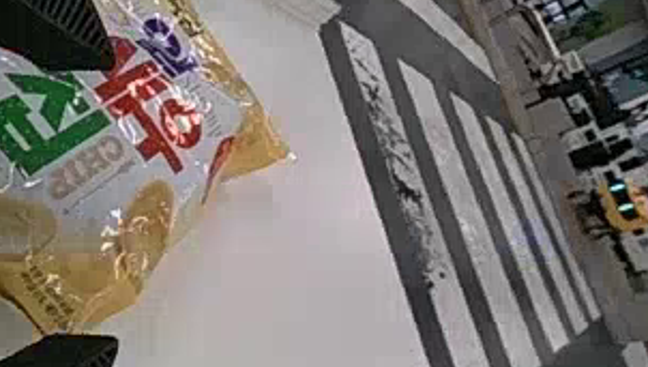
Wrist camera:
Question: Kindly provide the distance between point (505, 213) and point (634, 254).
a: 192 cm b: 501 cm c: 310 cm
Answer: b: 501 cm

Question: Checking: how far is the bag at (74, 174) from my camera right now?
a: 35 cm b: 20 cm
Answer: b: 20 cm

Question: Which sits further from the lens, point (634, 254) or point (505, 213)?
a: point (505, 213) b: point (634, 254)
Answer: b: point (634, 254)

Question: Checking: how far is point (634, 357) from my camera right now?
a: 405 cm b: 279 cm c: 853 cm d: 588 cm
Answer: d: 588 cm

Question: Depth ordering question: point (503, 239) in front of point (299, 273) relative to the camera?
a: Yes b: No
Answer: b: No

